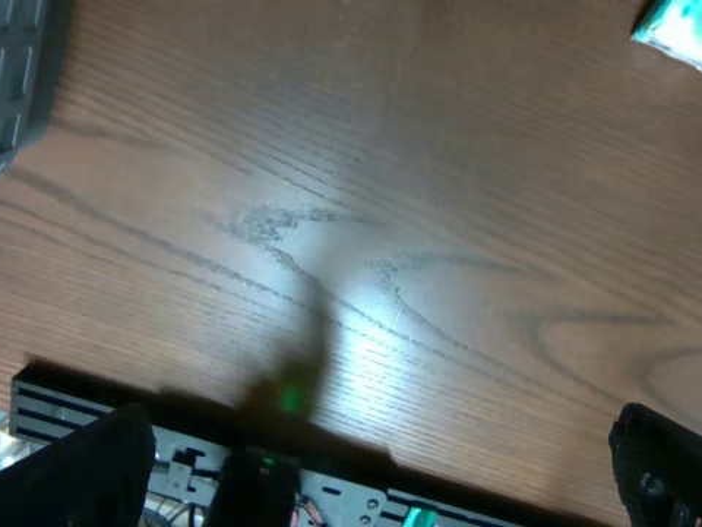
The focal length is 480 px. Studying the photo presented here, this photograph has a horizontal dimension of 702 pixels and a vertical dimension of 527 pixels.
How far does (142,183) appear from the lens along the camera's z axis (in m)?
0.326

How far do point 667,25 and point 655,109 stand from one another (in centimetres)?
5.5

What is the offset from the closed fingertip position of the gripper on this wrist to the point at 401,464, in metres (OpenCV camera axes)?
(0.039, 0.138, 0.307)

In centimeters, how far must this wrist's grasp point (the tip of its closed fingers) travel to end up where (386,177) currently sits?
23.3

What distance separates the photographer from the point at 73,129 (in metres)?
0.317

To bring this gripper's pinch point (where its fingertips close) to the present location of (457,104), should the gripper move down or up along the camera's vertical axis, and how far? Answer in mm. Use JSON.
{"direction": "up", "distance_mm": 131}

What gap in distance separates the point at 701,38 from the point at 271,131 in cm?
24.5

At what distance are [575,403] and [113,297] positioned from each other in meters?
0.363

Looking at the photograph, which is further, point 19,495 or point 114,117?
point 114,117

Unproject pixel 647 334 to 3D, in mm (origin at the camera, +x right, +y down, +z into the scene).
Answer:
(217, 52, 333)

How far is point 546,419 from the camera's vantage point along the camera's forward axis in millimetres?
370

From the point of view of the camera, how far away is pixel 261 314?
357 millimetres

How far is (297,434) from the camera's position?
39.8cm

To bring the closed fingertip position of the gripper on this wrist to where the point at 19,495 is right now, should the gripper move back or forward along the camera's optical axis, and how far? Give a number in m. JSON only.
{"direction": "back", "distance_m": 0.027}

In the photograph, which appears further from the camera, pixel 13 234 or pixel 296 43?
pixel 13 234

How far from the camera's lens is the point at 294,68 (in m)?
0.289

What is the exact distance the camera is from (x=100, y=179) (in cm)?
32.8

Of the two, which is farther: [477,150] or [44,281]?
[44,281]

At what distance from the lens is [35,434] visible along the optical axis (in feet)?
1.305

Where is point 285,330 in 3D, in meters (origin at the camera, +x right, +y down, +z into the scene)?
(-0.048, 0.050, 0.360)

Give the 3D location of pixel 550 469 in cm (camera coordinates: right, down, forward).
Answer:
(16.9, 17.4, 38.9)

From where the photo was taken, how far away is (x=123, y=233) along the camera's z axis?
0.342m

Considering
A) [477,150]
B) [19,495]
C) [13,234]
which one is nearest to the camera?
[19,495]

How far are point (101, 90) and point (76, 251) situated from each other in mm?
117

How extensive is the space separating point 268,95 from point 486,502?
0.374 metres

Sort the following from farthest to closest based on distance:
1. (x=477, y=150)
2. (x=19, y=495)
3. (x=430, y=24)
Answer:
(x=477, y=150), (x=430, y=24), (x=19, y=495)

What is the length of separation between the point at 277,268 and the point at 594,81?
237mm
